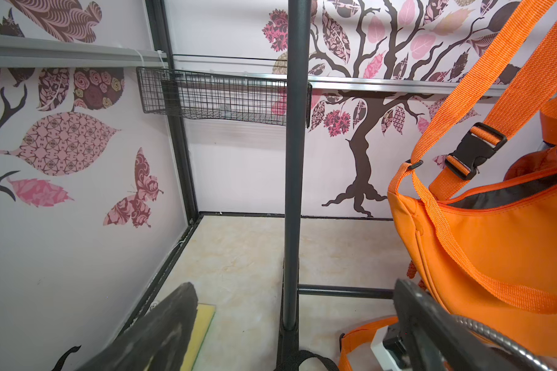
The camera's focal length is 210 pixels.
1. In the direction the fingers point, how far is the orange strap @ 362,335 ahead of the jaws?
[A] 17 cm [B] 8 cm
[A]
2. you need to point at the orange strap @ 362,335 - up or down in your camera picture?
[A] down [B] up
[A]
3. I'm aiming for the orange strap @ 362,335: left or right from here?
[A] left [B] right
[B]
